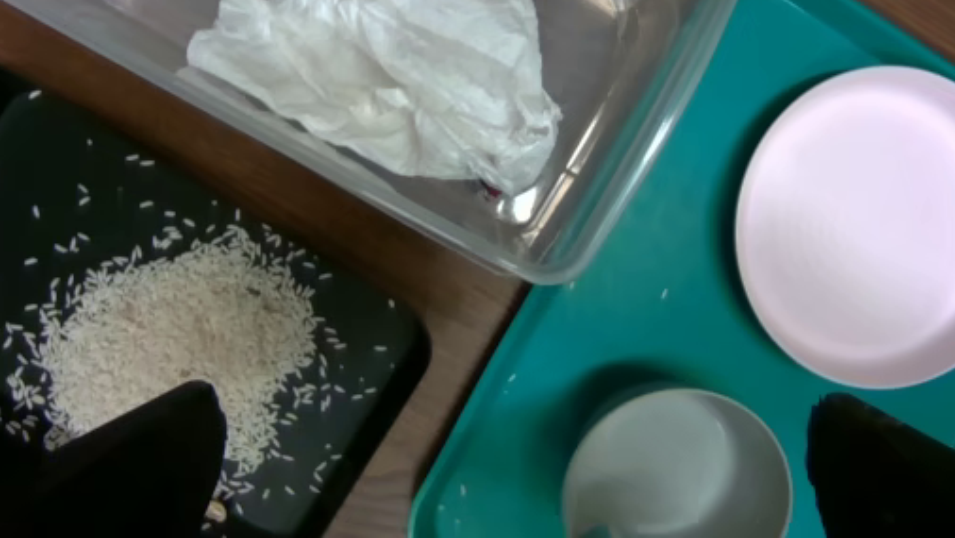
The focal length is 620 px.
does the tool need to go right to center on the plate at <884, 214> yes
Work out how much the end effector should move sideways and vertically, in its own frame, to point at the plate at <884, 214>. It's 224 mm right and 100 mm down in the gripper's frame.
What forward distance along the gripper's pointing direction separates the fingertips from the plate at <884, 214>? 261 mm from the fingertips.
